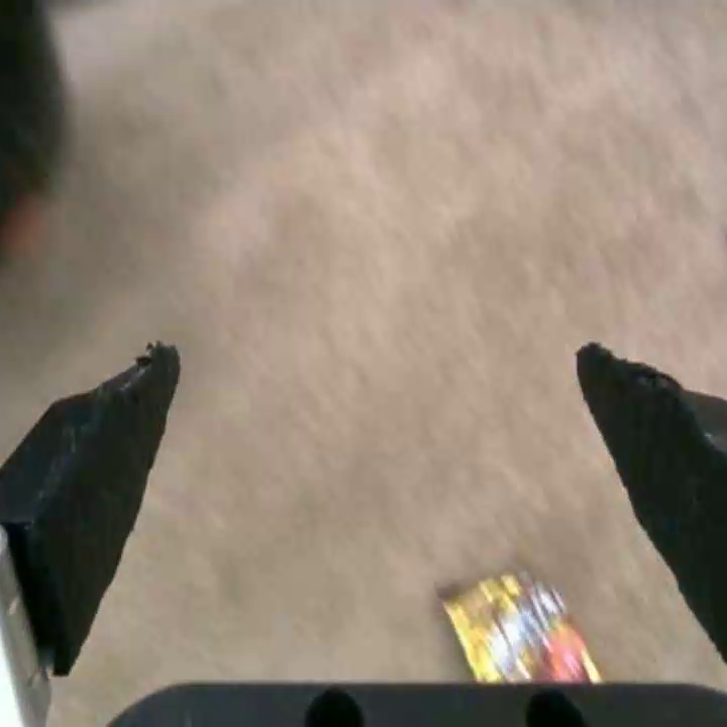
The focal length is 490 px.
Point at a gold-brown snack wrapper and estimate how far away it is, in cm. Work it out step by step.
Location: (520, 626)
Opposite edges: (467, 661), (567, 618)
Size in pixels = √((567 − 467)² + (661 − 618)²) = 109 px
Actual size ≈ 7.4 cm
Depth = focal length × actual size ÷ size in pixels = 490 × 7.4 ÷ 109 = 33.3 cm
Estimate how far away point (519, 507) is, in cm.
36.1
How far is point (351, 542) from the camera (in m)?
0.349
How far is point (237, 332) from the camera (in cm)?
42.1
